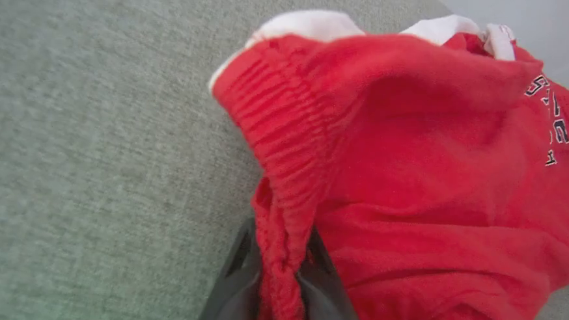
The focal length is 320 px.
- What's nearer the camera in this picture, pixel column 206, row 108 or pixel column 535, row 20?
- Pixel column 206, row 108
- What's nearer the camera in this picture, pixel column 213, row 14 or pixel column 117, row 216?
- Pixel column 117, row 216
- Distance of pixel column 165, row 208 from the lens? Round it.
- 4 inches
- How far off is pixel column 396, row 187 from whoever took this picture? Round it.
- 4 inches
